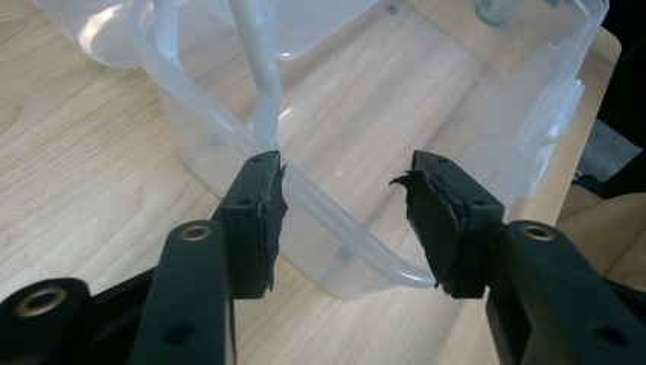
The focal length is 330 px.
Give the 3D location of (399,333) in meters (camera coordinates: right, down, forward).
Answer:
(0.050, 0.098, 0.214)

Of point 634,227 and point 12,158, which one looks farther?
point 634,227

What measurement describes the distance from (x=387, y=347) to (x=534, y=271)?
17.3cm

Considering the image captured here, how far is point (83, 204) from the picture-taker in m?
0.200

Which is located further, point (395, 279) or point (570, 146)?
point (570, 146)

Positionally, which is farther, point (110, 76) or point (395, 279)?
point (110, 76)

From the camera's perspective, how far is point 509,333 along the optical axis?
0.069 meters

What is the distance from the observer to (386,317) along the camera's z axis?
0.217 meters

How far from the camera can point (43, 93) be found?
0.735ft

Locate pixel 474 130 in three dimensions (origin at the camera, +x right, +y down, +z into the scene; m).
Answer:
(0.143, -0.050, 0.310)

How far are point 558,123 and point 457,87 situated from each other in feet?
0.514

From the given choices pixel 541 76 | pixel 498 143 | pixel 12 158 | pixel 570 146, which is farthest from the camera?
pixel 570 146

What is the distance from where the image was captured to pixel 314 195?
12.6cm

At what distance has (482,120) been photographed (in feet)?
1.044

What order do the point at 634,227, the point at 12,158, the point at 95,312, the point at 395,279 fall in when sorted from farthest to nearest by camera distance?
the point at 634,227
the point at 12,158
the point at 395,279
the point at 95,312

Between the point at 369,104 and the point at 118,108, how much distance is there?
19.5 centimetres

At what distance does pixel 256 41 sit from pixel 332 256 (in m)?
0.109

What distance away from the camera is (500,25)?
40.1 centimetres

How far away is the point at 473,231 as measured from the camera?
0.078m

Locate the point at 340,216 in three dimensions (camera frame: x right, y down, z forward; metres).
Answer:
(0.007, 0.013, 0.124)

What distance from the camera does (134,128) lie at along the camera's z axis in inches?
9.03

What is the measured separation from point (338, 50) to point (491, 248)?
0.893 ft

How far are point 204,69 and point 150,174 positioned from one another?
3.90 inches
